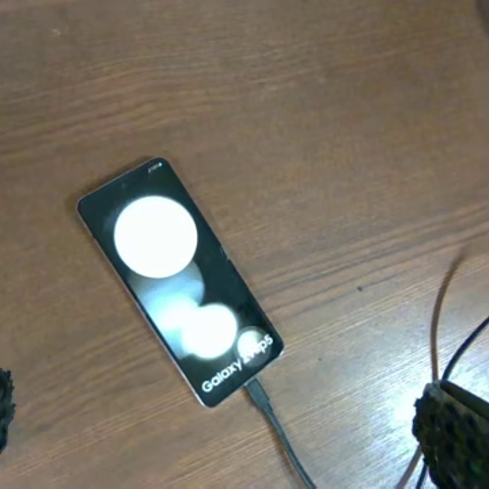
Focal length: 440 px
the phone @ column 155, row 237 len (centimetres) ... 16.7
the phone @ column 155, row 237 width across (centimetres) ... 7.0
